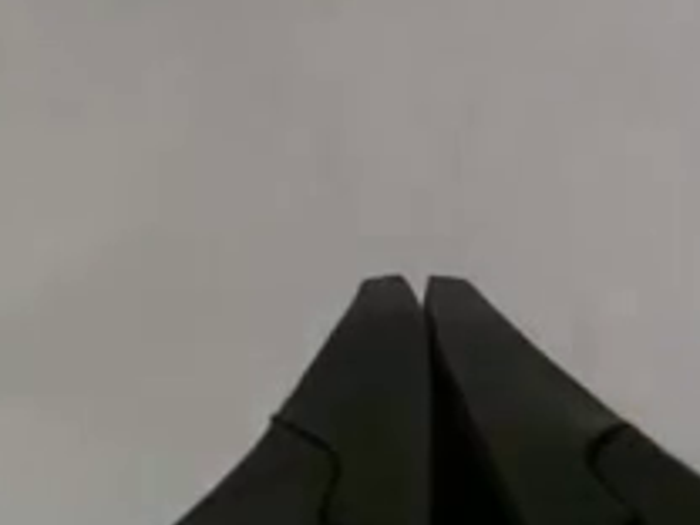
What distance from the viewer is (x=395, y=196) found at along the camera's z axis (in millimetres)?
208

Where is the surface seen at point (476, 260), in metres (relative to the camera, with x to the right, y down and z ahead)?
(0.022, -0.001, 0.196)

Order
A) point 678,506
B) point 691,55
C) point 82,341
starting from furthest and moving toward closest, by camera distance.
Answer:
point 82,341, point 691,55, point 678,506

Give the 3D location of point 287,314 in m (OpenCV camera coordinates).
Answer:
(-0.012, 0.010, 0.209)

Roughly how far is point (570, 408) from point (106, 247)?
0.170 meters

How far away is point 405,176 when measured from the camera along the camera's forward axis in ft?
0.683

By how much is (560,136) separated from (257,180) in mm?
63

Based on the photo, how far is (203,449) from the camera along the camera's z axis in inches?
8.11

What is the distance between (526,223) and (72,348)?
0.098 m

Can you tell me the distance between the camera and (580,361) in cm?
18.2

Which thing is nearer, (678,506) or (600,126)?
(678,506)

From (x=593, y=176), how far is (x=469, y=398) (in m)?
0.121

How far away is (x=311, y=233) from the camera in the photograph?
0.698 feet

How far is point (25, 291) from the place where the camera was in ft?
0.784

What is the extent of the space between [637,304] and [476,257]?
0.098 feet

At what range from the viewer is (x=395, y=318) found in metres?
0.095

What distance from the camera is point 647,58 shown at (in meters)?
0.196

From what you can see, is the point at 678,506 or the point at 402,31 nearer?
the point at 678,506

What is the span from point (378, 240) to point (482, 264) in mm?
22

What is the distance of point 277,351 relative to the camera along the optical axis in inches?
8.15

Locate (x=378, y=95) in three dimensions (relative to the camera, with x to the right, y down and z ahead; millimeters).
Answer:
(6, -34, 218)

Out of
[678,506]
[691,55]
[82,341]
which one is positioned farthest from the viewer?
[82,341]
